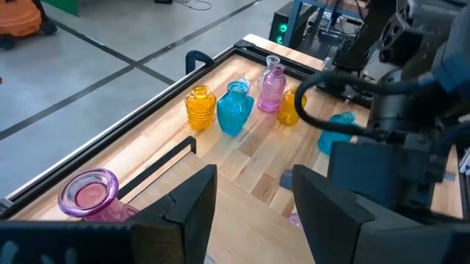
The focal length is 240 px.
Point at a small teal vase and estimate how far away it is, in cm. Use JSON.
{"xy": [236, 103], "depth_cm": 51.7}
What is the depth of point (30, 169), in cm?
139.3
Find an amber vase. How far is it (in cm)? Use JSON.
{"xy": [200, 101], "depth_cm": 53.0}
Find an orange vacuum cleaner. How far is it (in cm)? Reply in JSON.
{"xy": [25, 20], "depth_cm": 221.9}
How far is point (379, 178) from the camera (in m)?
0.14
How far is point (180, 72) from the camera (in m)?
2.26
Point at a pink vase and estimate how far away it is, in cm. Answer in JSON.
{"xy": [89, 202], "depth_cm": 14.8}
